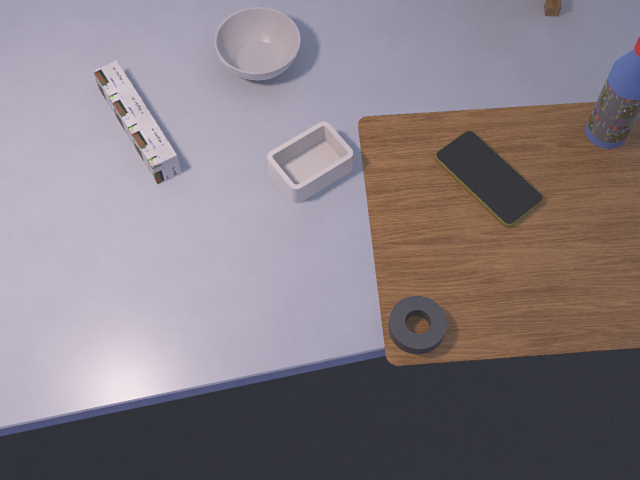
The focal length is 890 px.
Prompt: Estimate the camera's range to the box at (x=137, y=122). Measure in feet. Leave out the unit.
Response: 4.0

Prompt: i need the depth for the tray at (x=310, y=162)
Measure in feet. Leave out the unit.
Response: 4.0

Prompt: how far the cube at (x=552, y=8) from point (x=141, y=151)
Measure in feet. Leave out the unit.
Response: 2.1

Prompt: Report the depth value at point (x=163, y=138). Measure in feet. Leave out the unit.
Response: 3.9

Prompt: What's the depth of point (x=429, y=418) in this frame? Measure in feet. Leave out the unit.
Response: 6.7

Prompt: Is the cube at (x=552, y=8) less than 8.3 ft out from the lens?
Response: Yes.

